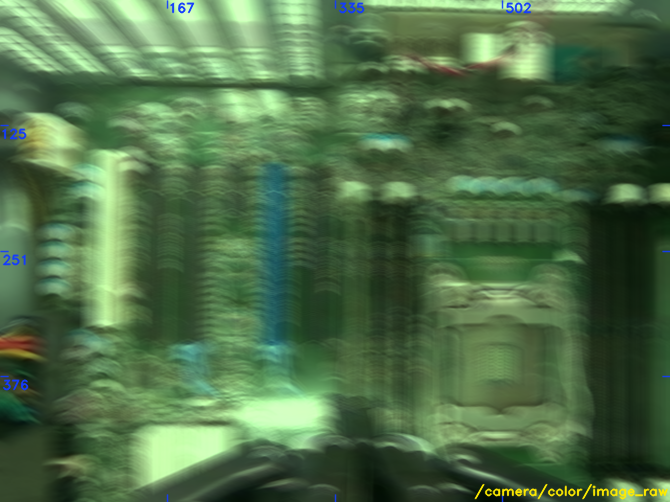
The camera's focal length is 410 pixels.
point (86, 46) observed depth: 178 millimetres
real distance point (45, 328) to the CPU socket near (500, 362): 223 millimetres
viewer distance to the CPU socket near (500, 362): 213 millimetres
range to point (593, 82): 216 millimetres
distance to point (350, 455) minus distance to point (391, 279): -121 millimetres
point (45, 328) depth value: 190 millimetres
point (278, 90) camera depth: 217 millimetres
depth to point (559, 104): 220 millimetres
